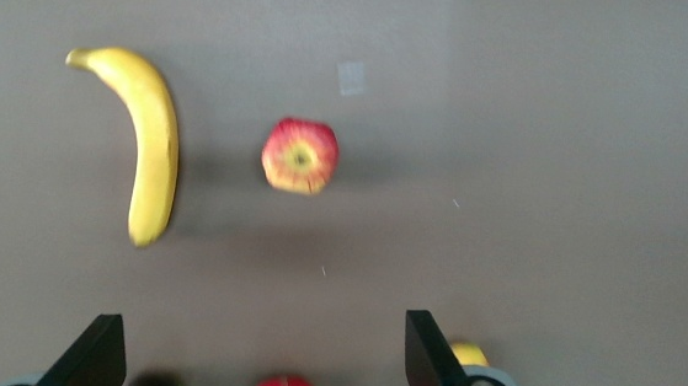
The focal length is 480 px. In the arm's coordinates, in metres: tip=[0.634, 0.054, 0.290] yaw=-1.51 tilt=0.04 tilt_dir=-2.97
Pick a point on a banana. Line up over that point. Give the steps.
Banana: pixel (154, 144)
Spot straight below the gripper: (285, 180)
Gap right in the picture ≈ -0.114 m
Gap up in the picture ≈ 0.032 m
Picture right, in the arm's axes = (cos(yaw), sin(yaw)) = (cos(-1.51), sin(-1.51)) = (0.061, -0.998)
Picture up, in the arm's axes = (-sin(yaw), cos(yaw)) = (0.998, 0.061)
Move = gap right * picture right + gap up * picture up = -0.114 * (0.061, -0.998) + 0.032 * (0.998, 0.061) = (0.025, 0.116) m
New position = tip + move = (0.634, 0.054) + (0.025, 0.116) = (0.659, 0.170) m
Length of the move = sqrt(0.025^2 + 0.116^2) = 0.119 m
Lined up already (within 0.02 m)? 0.119 >= 0.02, so no
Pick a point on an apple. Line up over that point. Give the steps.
Apple: pixel (300, 155)
Spot straight below the gripper: (285, 180)
Gap right in the picture ≈ 0.014 m
Gap up in the picture ≈ 0.022 m
Picture right, in the arm's axes = (cos(yaw), sin(yaw)) = (cos(-1.51), sin(-1.51)) = (0.061, -0.998)
Picture up, in the arm's axes = (-sin(yaw), cos(yaw)) = (0.998, 0.061)
Move = gap right * picture right + gap up * picture up = 0.014 * (0.061, -0.998) + 0.022 * (0.998, 0.061) = (0.023, -0.013) m
New position = tip + move = (0.634, 0.054) + (0.023, -0.013) = (0.657, 0.041) m
Length of the move = sqrt(0.023^2 + (-0.013)^2) = 0.026 m
Lined up already (within 0.02 m)? 0.026 >= 0.02, so no
